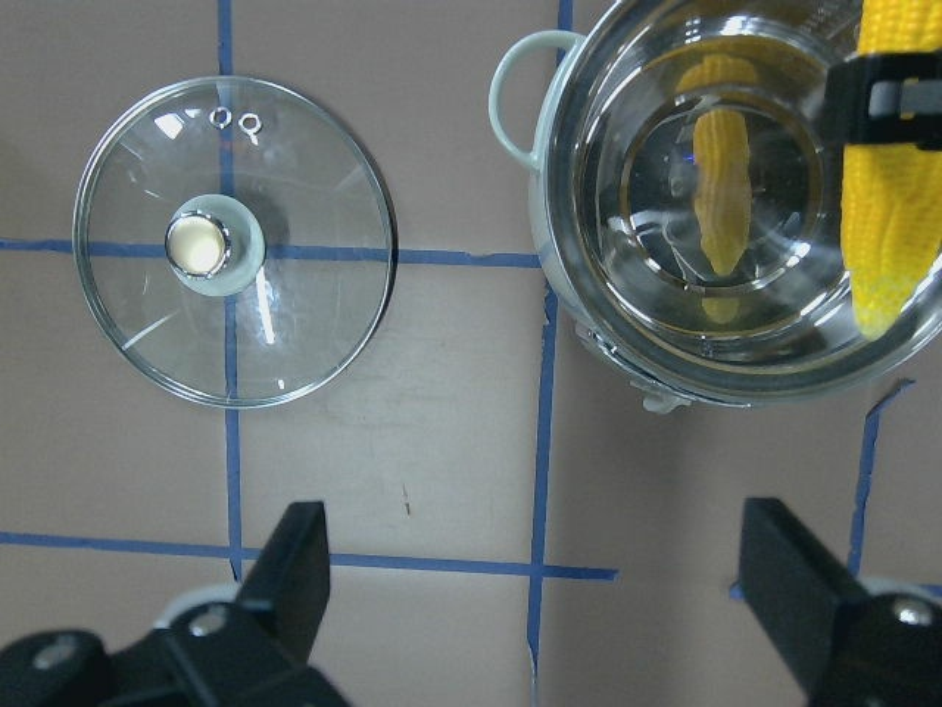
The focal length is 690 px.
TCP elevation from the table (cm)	35.2
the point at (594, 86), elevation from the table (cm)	12.7
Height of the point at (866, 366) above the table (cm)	13.1
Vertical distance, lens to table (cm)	50.4
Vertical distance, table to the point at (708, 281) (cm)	5.2
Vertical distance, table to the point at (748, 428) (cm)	0.0
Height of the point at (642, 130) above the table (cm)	5.8
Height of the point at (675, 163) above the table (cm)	4.7
